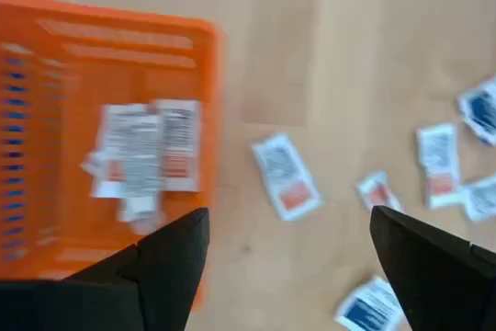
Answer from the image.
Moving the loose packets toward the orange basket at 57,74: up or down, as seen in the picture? up
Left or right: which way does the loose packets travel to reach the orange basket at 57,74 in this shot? left
